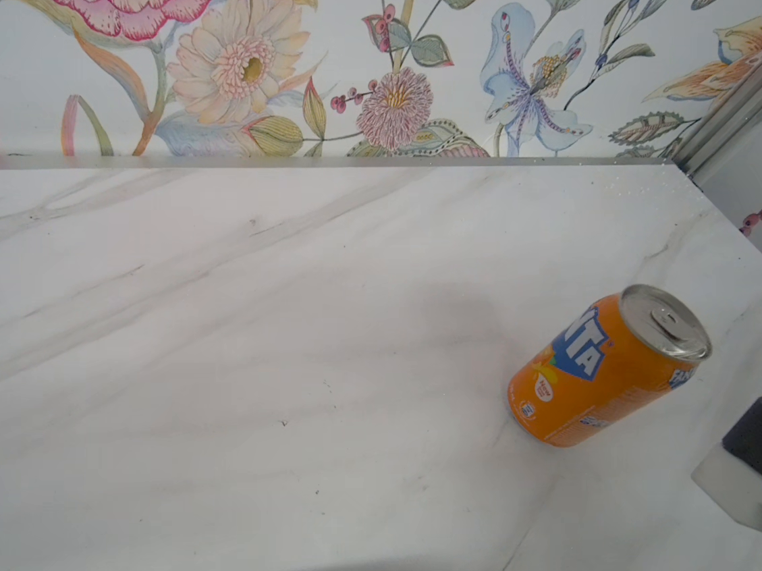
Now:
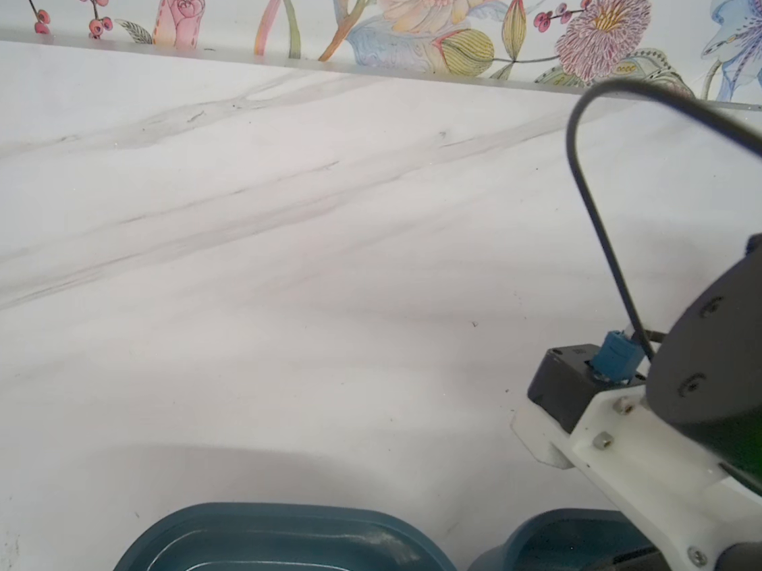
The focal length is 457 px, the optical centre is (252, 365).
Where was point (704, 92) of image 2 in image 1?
[496, 151]
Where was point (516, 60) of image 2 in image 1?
[324, 138]
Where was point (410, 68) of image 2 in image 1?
[226, 154]
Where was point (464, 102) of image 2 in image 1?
[275, 185]
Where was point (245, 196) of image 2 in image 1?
[38, 318]
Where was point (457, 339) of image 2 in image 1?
[267, 443]
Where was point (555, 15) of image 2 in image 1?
[348, 98]
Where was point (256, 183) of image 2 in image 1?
[52, 301]
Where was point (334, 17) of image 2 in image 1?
[137, 116]
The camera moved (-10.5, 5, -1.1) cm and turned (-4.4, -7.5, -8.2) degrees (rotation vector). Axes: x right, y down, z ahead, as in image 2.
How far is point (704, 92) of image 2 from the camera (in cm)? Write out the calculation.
In image 1: (496, 151)
Lens distortion: small, but non-square pixels can throw off triangulation
Depth ≈ 54.2 cm
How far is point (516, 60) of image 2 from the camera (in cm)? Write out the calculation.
In image 1: (324, 138)
Lens distortion: small, but non-square pixels can throw off triangulation
Depth ≈ 50.8 cm
